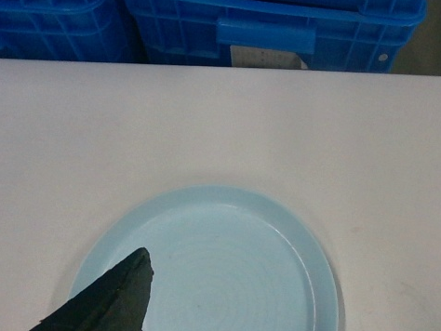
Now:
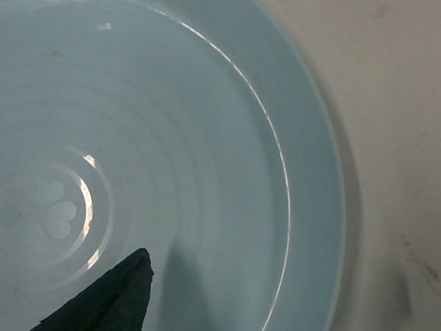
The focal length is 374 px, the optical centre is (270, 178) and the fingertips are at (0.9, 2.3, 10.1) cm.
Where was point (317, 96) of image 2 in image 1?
[327, 265]
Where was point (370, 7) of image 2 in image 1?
[350, 227]
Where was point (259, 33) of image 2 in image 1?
[303, 238]
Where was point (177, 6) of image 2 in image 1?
[268, 220]
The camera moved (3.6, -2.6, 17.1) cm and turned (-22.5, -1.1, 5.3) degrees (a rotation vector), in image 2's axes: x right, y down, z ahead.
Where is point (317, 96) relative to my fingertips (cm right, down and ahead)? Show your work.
Same point in image 1: (327, 265)
Lens distortion: small
With the camera's turn undone = (327, 265) rotated by (22.5, 1.1, -5.3) degrees = (335, 110)
Shift in x = 335 − 317 = 18 px
Pixels from centre = 335 − 270 = 65 px
Depth = (focal length × move right − pixels from centre × move ahead) ÷ shift = (374 × 3.6 − 65 × 17.1) ÷ 18 = (1346.4 − 1111.5) ÷ 18 = 234.9 ÷ 18 = 13.1 cm
Right of the camera = (x − centre x) × depth ÷ focal length = (317 − 270) × 13.1 ÷ 374 = 1.6 cm
Down from the camera = (y − centre y) × depth ÷ focal length = (96 − 178) × 13.1 ÷ 374 = -2.9 cm
Offset = (right, down, depth) − fingertips = (1.6, -2.9, 13.1) − (0.9, 2.3, 10.1) = (0.7, -5.2, 3.0) cm
Is that point where the fingertips would close? no
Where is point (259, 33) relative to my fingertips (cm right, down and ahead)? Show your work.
Same point in image 1: (303, 238)
Lens distortion: small
With the camera's turn undone = (303, 238) rotated by (22.5, 1.1, -5.3) degrees = (309, 85)
Shift in y = 85 − 33 = 52 px
Pixels from centre = 85 − 178 = -93 px
Depth = (focal length × move down − pixels from centre × move ahead) ÷ shift = (374 × (-2.6) − (-93) × 17.1) ÷ 52 = (-972.4 − (-1590.3)) ÷ 52 = 617.9 ÷ 52 = 11.9 cm
Right of the camera = (x − centre x) × depth ÷ focal length = (259 − 270) × 11.9 ÷ 374 = -0.4 cm
Down from the camera = (y − centre y) × depth ÷ focal length = (33 − 178) × 11.9 ÷ 374 = -4.6 cm
Offset = (right, down, depth) − fingertips = (-0.4, -4.6, 11.9) − (0.9, 2.3, 10.1) = (-1.3, -6.9, 1.8) cm
Is that point where the fingertips would close? no
